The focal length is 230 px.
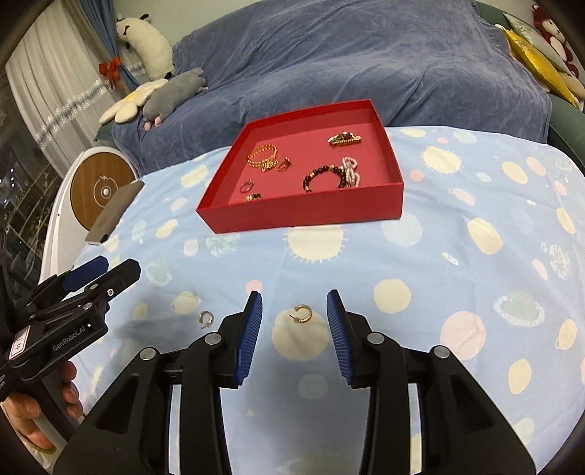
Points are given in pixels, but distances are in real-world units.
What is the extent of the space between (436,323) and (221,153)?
0.47m

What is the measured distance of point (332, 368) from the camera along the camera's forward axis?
0.530 feet

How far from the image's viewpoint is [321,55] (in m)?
0.80

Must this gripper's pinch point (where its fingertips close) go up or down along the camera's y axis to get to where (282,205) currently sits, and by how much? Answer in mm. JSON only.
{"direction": "up", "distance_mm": 70}

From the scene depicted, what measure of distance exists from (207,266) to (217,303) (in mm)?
57

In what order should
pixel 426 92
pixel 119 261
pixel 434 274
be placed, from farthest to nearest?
pixel 426 92, pixel 119 261, pixel 434 274

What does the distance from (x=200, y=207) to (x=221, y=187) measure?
0.06 m

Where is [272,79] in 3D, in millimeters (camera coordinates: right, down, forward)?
(-84, -662, 773)

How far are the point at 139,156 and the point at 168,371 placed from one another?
4.470 feet

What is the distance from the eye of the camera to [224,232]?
29.0cm

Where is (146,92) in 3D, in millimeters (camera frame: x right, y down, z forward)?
(-846, -835, 889)

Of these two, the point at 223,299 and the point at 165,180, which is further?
the point at 165,180

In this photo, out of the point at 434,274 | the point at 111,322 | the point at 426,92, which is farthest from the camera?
the point at 426,92

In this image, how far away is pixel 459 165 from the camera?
0.25 m

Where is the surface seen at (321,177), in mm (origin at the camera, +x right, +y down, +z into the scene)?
(40, -83, 303)

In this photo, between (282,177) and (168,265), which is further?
(282,177)

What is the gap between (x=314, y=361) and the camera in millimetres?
169

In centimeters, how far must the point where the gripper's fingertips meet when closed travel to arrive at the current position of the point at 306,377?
8.8

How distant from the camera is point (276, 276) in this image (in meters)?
0.23

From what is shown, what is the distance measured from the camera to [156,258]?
30.3 cm

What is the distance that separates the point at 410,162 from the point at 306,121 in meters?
0.21

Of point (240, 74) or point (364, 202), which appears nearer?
point (364, 202)

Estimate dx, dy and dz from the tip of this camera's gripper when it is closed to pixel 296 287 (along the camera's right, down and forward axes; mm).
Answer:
(3, 13, 88)

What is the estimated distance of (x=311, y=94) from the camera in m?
0.68

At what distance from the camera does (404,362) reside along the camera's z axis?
0.06 m

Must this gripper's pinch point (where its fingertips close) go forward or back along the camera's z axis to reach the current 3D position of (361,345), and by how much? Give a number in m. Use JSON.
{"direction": "back", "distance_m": 0.056}

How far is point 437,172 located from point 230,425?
0.38 metres
